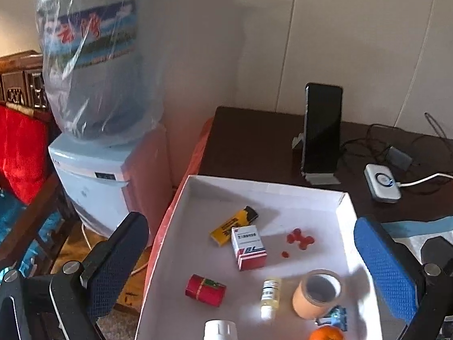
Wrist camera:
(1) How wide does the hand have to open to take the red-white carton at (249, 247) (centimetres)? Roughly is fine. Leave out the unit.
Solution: 4
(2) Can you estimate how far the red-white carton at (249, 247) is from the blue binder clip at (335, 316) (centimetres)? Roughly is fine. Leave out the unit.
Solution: 14
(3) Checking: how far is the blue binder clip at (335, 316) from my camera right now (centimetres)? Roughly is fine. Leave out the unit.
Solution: 23
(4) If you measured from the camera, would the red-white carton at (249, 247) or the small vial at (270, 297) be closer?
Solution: small vial
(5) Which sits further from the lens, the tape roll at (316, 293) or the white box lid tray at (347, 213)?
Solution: white box lid tray
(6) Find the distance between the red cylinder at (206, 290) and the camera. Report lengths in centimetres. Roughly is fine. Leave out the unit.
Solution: 23
